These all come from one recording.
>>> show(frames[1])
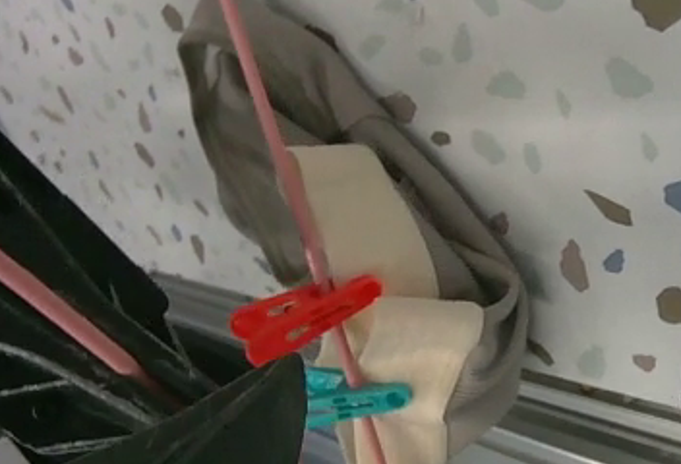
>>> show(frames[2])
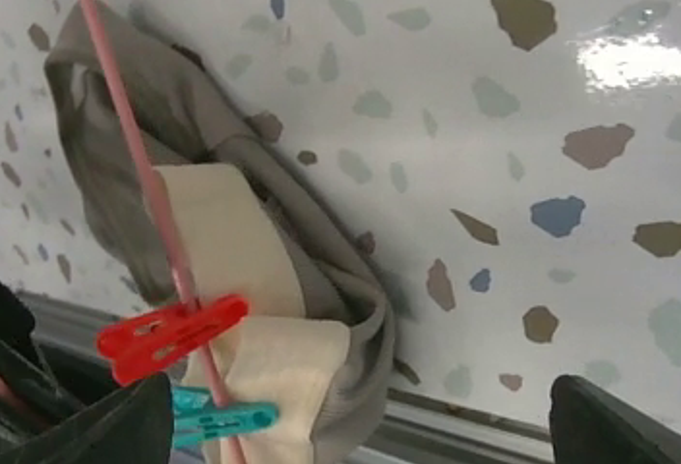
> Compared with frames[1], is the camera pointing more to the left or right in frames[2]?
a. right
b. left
a. right
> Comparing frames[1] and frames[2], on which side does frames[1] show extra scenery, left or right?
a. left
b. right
a. left
